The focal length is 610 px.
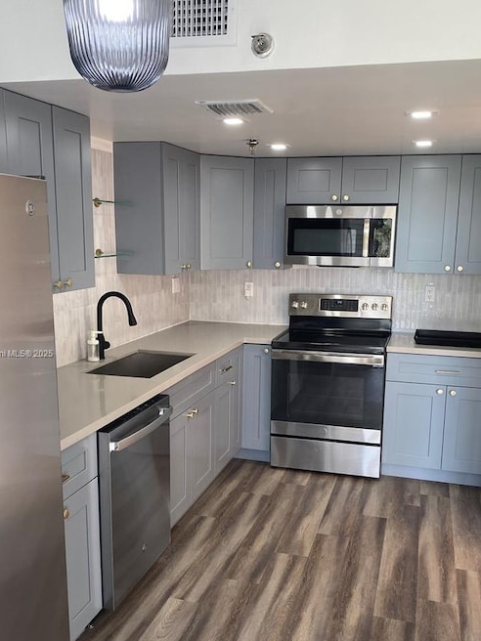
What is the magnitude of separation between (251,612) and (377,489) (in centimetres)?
159

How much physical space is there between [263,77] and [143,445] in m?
1.59

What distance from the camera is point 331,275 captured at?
4740 millimetres

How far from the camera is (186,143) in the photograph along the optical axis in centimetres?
380

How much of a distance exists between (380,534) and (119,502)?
162cm

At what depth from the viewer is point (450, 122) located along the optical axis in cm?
295

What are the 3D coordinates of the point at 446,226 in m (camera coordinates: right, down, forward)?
(1.40, -0.64, 4.19)

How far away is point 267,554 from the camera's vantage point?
10.3 ft

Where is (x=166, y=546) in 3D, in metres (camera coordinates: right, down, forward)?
(-0.38, 1.17, 3.09)

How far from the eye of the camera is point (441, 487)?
405 centimetres

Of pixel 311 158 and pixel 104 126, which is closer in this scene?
pixel 104 126

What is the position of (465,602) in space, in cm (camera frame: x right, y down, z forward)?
(104, 130, 276)

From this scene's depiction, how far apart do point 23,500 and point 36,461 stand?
10cm

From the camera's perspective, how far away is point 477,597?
279cm

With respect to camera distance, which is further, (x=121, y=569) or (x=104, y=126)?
(x=104, y=126)

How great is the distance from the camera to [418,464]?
4.09 m

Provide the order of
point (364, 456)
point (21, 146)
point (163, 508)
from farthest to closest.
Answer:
point (364, 456) → point (163, 508) → point (21, 146)

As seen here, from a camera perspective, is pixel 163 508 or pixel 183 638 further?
pixel 163 508

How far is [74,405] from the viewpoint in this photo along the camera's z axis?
256 cm

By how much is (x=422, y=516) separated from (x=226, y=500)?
1.20 metres

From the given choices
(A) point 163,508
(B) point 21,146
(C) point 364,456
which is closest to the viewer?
(B) point 21,146

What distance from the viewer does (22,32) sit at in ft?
7.26

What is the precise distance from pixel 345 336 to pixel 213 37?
2.84 meters
